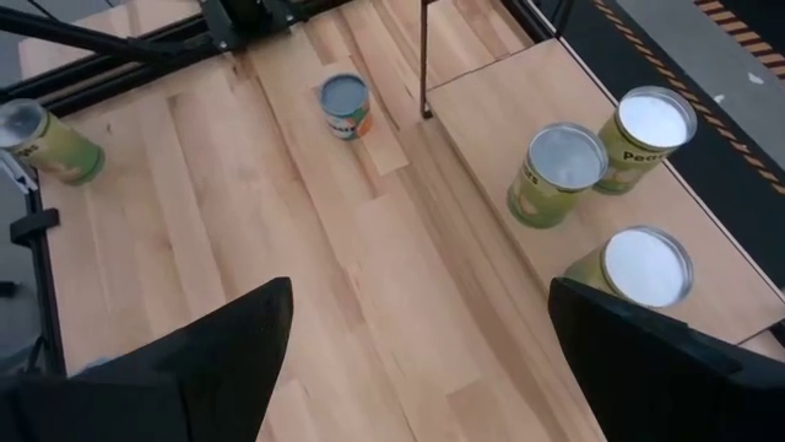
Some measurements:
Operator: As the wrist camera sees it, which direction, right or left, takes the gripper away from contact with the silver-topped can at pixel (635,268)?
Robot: left
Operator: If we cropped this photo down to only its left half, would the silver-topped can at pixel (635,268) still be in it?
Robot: no
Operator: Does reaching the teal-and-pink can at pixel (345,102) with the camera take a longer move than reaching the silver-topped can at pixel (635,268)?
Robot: yes
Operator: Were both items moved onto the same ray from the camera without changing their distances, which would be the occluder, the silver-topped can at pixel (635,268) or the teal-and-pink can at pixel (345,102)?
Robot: the silver-topped can
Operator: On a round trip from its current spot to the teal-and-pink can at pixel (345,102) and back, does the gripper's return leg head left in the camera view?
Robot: no
